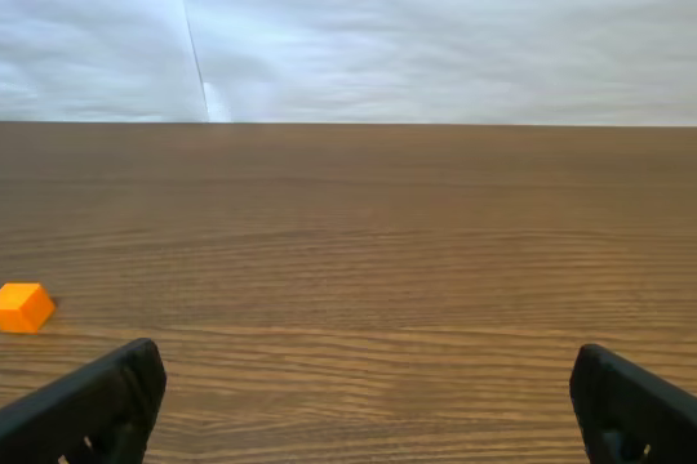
With respect to the fingers, the orange cube is located on the left.
In camera coordinates, the orange cube has a depth of 296 millimeters.
